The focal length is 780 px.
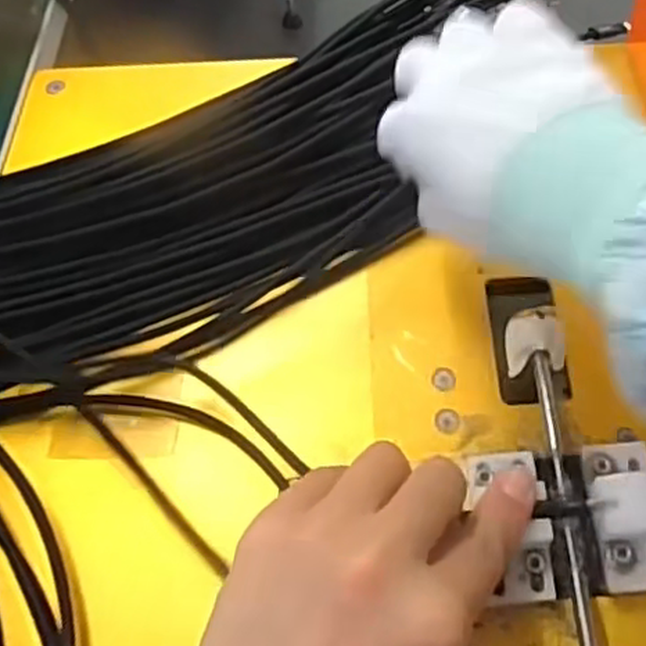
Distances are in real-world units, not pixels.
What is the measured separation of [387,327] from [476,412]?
0.05 metres

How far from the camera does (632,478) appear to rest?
28.8cm

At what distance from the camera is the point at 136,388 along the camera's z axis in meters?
0.35

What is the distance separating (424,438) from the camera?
1.086 feet

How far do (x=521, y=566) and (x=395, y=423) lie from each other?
0.07 m

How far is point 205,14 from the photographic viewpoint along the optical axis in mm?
1767

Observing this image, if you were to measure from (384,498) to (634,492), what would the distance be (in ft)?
0.32

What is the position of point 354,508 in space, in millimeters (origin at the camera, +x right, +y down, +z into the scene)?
(11, 53, 252)

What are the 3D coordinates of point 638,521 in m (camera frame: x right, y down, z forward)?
(0.112, 0.068, 0.282)

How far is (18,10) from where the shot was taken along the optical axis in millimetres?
445

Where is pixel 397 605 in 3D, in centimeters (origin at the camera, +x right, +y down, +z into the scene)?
(2.1, 7.2, 22.6)

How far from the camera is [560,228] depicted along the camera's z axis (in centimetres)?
22.5

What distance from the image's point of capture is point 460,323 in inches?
13.87

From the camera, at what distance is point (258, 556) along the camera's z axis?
248 mm

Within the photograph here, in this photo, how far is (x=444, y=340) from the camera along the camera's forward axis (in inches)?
13.78
